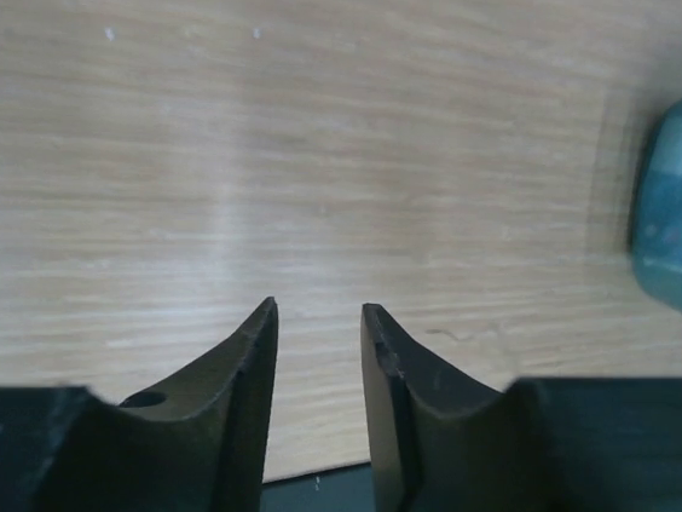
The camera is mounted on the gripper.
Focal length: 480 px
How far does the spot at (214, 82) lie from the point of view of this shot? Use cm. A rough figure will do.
28 centimetres.

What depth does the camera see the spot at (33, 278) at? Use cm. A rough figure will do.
26 centimetres.

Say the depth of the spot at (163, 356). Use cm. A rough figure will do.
30 centimetres.

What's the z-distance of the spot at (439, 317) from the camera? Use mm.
389 millimetres.

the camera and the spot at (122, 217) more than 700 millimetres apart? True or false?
False.

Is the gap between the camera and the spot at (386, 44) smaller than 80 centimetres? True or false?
True.

